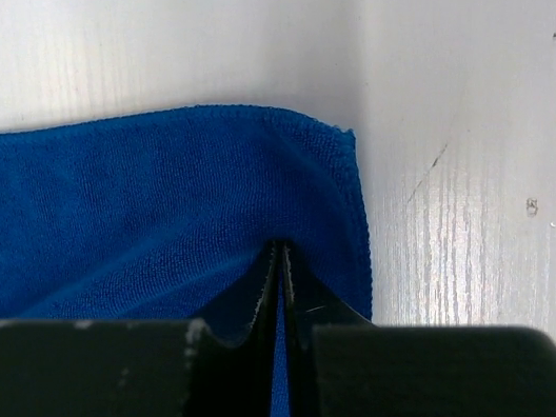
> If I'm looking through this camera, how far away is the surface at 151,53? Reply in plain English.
Relative to the camera, the surface at 151,53 sits at a depth of 15 centimetres.
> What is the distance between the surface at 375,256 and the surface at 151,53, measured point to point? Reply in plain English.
The actual distance between the surface at 375,256 and the surface at 151,53 is close to 11 centimetres.
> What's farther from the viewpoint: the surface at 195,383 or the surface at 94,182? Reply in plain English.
In this photo, of the surface at 195,383 and the surface at 94,182, the more distant one is the surface at 94,182.
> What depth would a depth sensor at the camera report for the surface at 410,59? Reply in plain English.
Looking through the camera, the surface at 410,59 is about 14 centimetres away.
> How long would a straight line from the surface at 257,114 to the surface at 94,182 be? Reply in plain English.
Measured point to point, the surface at 257,114 and the surface at 94,182 are 7 centimetres apart.
